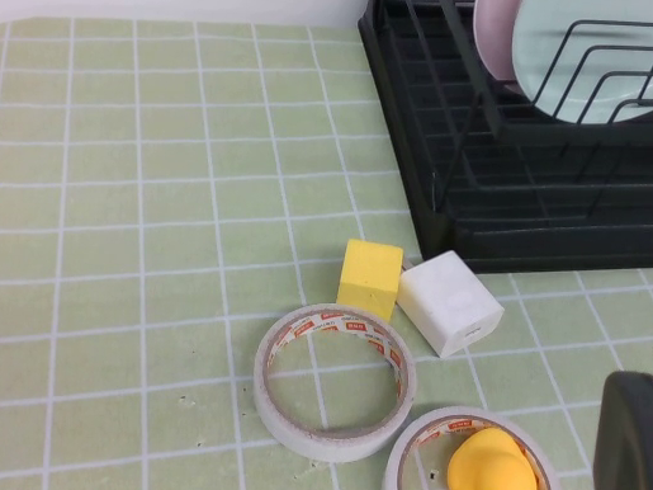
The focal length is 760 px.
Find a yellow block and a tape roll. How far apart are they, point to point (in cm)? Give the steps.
Yellow block: at (372, 267), depth ≈ 47.3 cm
Tape roll: at (349, 444), depth ≈ 41.6 cm
Difference across the image ≈ 9.5 cm
Depth difference = 47.3 - 41.6 = 5.7 cm
Total distance = √(difference across the image² + depth difference²) = √(9.5² + 5.7²) = 11.1 cm
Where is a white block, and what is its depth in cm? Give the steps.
Pixel: (445, 300)
Edges: (418, 265), (476, 339)
Apparent span = √((476 - 418)² + (339 - 265)²) = 94 px
Physical span ≈ 5.9 cm
Distance = focal length · physical span / apparent span = 760 · 5.9 / 94 = 47.7 cm
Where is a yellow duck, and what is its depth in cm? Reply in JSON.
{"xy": [490, 476], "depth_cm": 39.4}
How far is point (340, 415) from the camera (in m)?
0.444
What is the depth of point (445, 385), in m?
0.468
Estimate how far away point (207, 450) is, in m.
0.419
